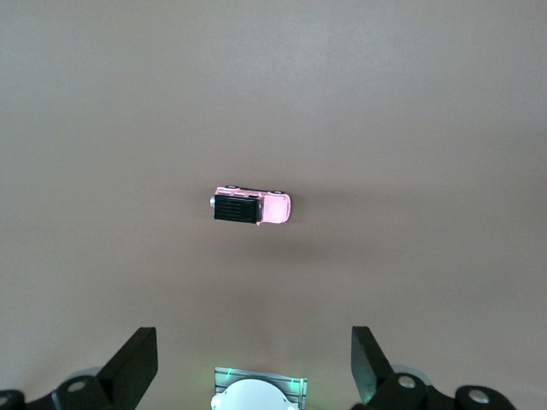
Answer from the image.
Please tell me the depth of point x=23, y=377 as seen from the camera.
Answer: 77.1 centimeters
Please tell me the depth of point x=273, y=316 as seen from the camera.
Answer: 64.5 centimeters
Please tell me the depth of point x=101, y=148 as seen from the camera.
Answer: 58.6 centimeters
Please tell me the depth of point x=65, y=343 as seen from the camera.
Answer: 72.7 centimeters
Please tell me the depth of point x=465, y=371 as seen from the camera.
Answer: 63.2 centimeters
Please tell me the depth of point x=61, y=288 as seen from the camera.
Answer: 68.4 centimeters
